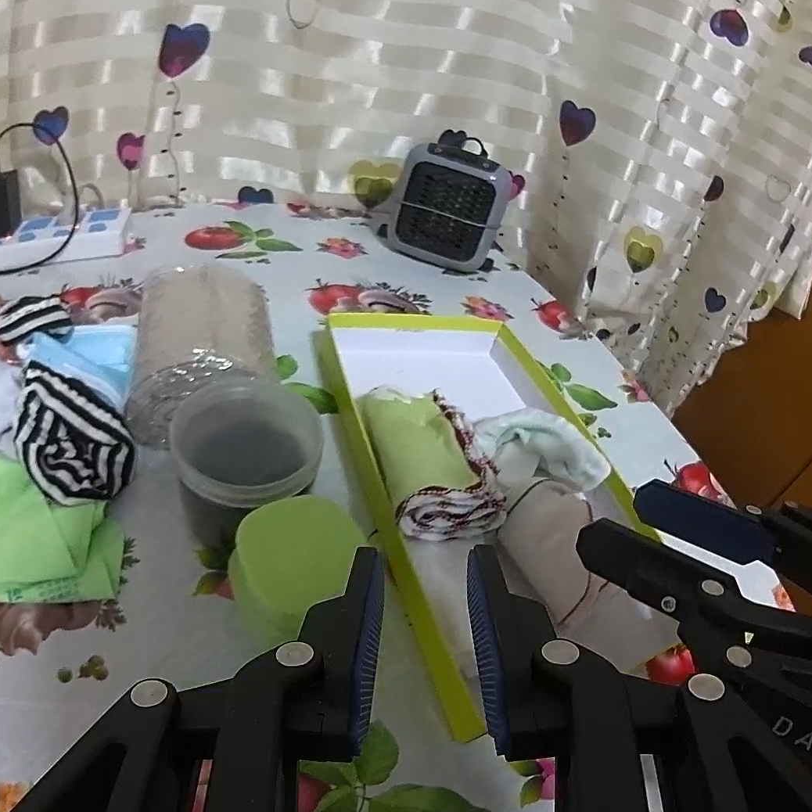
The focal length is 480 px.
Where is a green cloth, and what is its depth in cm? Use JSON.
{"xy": [420, 453], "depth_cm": 23.2}
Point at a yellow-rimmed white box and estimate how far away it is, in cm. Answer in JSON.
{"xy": [476, 361], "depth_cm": 39.3}
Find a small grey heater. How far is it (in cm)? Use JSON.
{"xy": [442, 213], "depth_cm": 47.7}
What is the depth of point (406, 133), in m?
0.52
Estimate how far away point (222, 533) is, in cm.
20.4
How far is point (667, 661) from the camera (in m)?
0.23
